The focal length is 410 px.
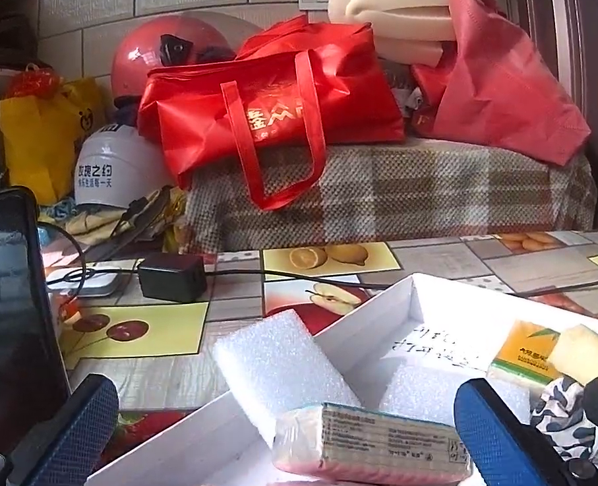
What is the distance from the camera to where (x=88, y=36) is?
2.667ft

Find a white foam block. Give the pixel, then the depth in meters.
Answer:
[285, 373], 0.195 meters

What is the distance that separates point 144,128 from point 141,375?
48.7cm

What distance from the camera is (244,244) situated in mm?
649

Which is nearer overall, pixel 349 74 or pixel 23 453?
pixel 23 453

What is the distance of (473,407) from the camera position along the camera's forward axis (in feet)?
0.31

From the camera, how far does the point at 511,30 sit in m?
0.58

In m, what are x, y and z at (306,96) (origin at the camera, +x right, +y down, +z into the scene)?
(0.012, -0.208, 0.551)

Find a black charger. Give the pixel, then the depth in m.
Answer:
(173, 277), 0.393 m

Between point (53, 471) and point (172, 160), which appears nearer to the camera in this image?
point (53, 471)

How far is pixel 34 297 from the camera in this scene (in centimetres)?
15.1

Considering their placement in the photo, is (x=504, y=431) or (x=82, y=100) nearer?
(x=504, y=431)

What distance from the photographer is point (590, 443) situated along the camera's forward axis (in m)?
0.15

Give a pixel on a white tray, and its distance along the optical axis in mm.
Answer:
[397,301], 320 mm

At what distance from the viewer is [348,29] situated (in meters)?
0.60

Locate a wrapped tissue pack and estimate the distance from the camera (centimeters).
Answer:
(370,442), 13.3 centimeters

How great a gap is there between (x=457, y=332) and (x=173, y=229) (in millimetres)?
518

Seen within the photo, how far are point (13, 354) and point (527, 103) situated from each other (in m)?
0.71

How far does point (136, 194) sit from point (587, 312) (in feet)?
2.33

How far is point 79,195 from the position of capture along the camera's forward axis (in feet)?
2.26

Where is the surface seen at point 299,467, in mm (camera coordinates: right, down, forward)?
(1, 79, 129)
